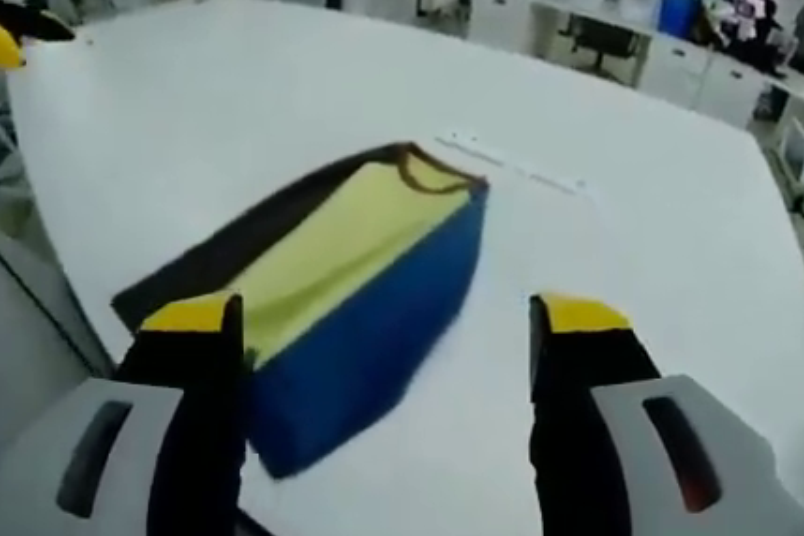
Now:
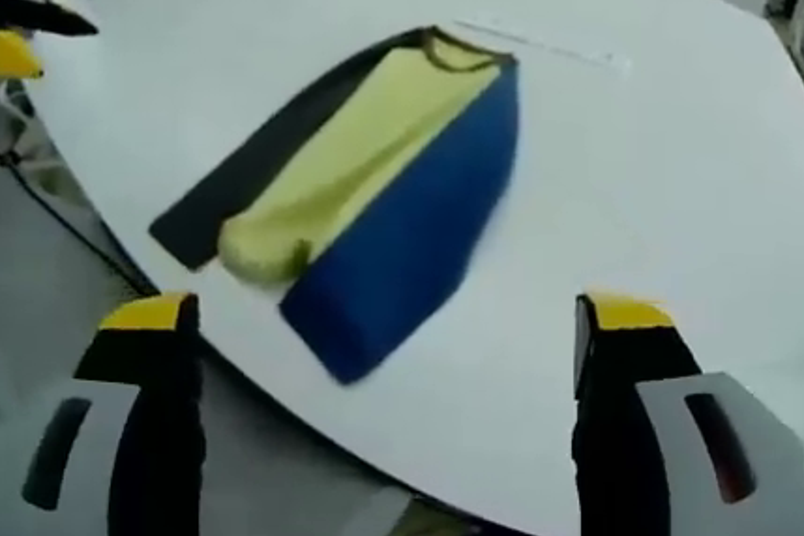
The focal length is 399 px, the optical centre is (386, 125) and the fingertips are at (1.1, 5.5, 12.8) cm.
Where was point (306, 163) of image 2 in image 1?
[265, 271]
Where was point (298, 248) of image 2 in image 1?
[247, 354]
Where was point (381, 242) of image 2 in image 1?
[327, 357]
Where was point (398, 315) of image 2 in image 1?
[337, 423]
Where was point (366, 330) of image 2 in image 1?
[304, 433]
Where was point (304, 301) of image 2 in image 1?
[247, 402]
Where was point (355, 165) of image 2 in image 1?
[311, 280]
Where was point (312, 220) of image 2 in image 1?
[264, 327]
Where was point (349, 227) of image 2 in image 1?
[298, 340]
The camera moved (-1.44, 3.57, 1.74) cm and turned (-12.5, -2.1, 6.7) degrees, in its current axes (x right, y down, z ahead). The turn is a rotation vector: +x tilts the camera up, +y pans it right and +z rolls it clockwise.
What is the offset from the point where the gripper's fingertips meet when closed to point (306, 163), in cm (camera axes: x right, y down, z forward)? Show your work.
Match in image 1: (265, 271)
Lens distortion: too large to triangulate
Depth by eye ≈ 37.5 cm
Right of the camera ≈ -7.6 cm
Down from the camera ≈ 3.7 cm
Offset = (right, down, depth) − fingertips = (-7.6, 3.7, 37.5) − (1.1, 5.5, 12.8) = (-8.7, -1.8, 24.7) cm
Between the fingers? no
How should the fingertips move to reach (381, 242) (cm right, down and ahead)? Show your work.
Match in image 1: (327, 357)
Lens distortion: too large to triangulate
Depth by eye ≈ 30.3 cm
Right of the camera ≈ -0.4 cm
Down from the camera ≈ 9.2 cm
Offset = (right, down, depth) − fingertips = (-0.4, 9.2, 30.3) − (1.1, 5.5, 12.8) = (-1.5, 3.7, 17.5) cm
Between the fingers? no
